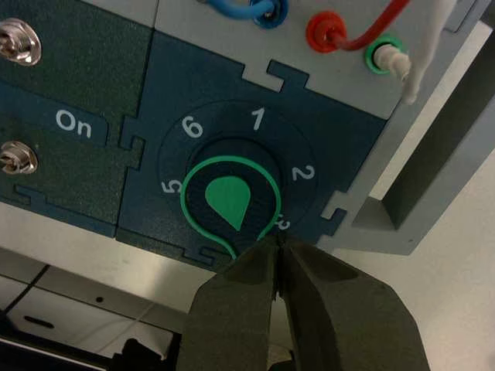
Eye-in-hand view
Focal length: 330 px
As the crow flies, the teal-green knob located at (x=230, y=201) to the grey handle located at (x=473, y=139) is 102 millimetres.
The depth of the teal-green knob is 131 millimetres.
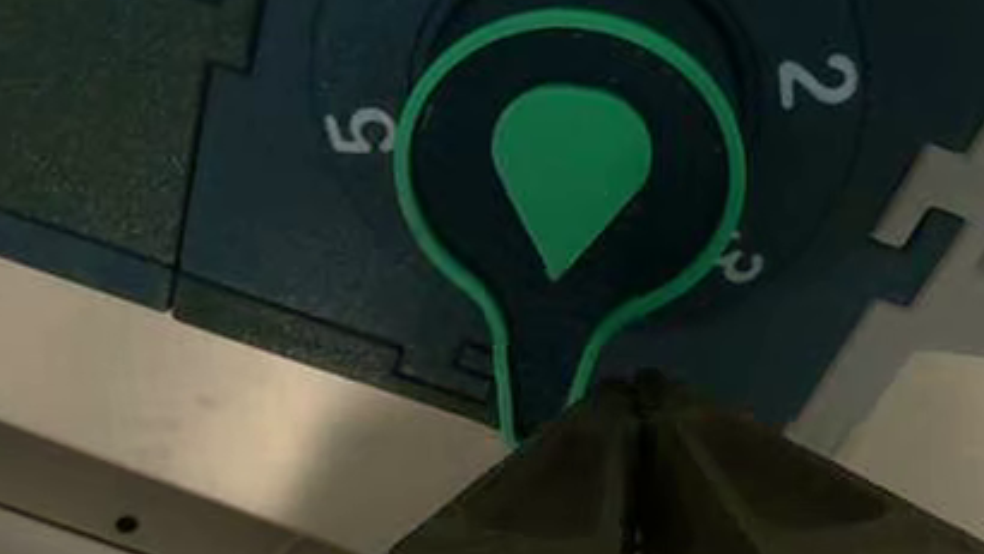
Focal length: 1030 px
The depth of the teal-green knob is 117 millimetres.
